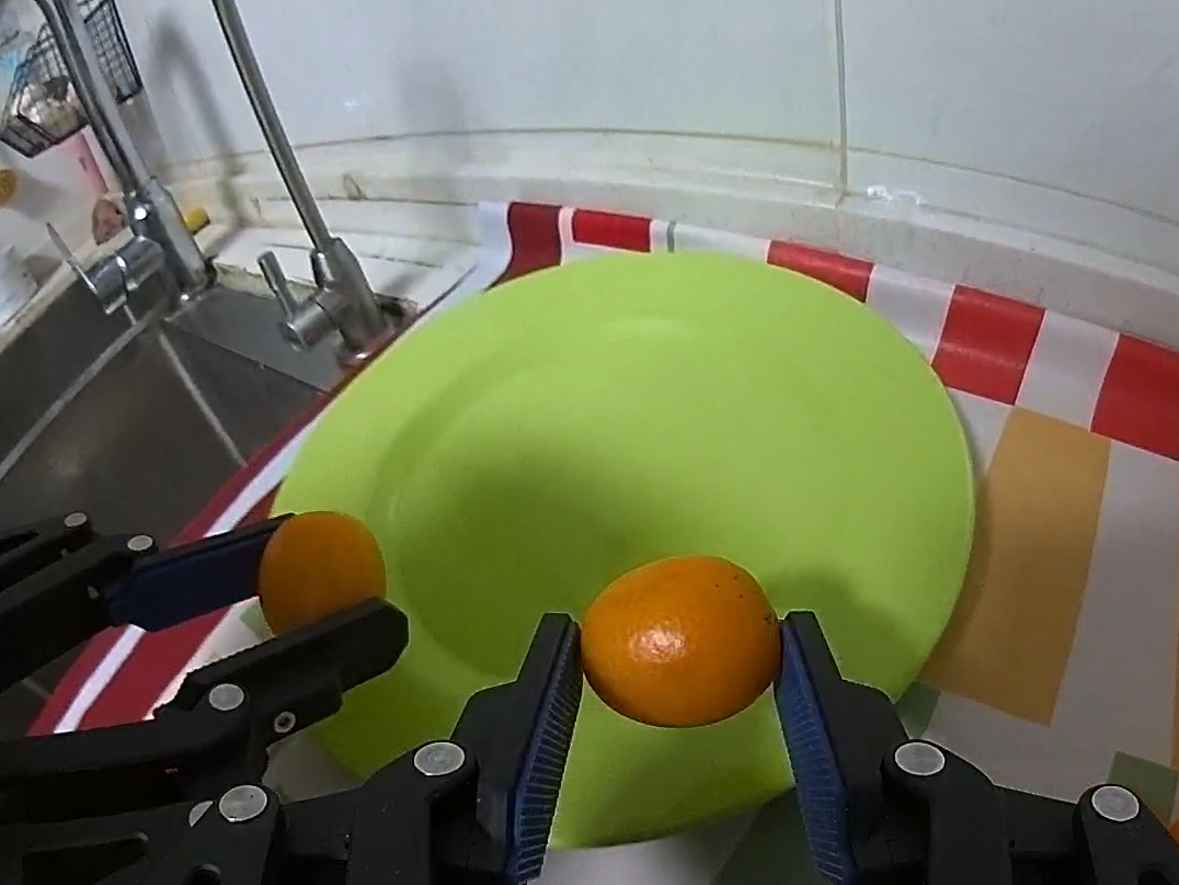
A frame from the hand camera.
Would it be a mistake to describe the yellow fruit located at (323, 564) as being to the left of the large orange located at (682, 637) in this photo?
No.
In Hebrew reading order, which of the large orange located at (682, 637) or the yellow fruit located at (323, 564) would be read last?
The yellow fruit.
